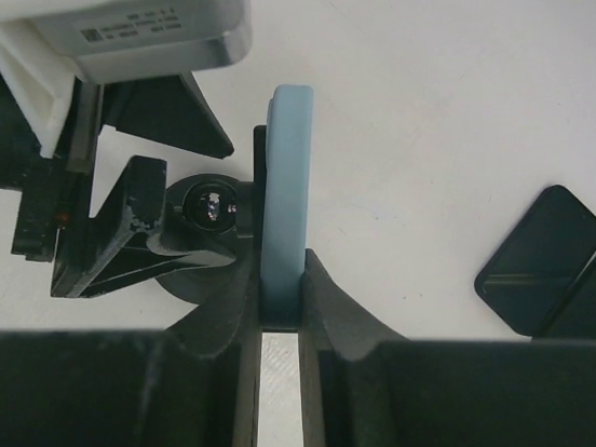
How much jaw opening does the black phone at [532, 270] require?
7.9 centimeters

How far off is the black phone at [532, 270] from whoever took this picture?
40.9 centimeters

